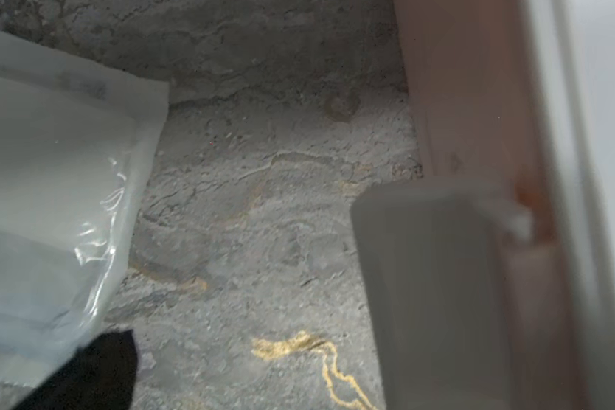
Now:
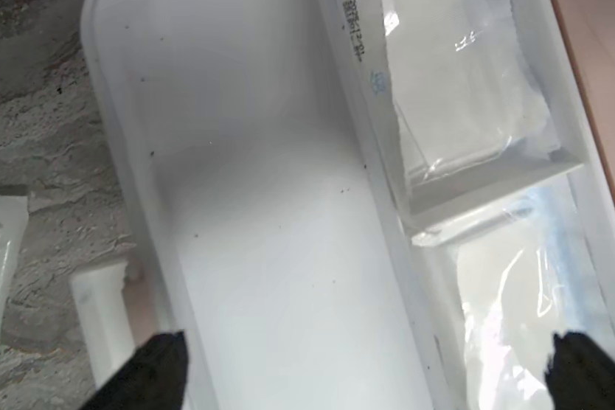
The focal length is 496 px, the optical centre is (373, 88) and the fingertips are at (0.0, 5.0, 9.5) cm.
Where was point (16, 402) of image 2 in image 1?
[144, 339]
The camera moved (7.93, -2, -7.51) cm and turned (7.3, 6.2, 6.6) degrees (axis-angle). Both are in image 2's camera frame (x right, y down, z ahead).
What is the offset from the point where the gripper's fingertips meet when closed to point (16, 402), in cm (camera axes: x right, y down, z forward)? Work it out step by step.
Same point in image 1: (144, 339)
Lens distortion: small
Corrected for the turn = (144, 339) rotated by (-7.3, -6.2, -6.6) degrees = (92, 475)
Disparity in x = 92 - 16 = 76 px
Pixels from centre = 92 - 373 = -281 px
Depth = (focal length * move right - pixels from centre * move ahead) / disparity = (496 * 7.93 - (-281) * (-7.51)) / 76 = (3933.28 - 2110.31) / 76 = 1822.97 / 76 = 24.0 cm
Right of the camera: about -17.3 cm
Down from the camera: about 14.4 cm
Offset = (right, down, depth) - fingertips = (-17.3, 14.4, 24.0) - (0.0, 5.0, 9.5) = (-17.3, 9.4, 14.5) cm
Is that point where the fingertips would close? no
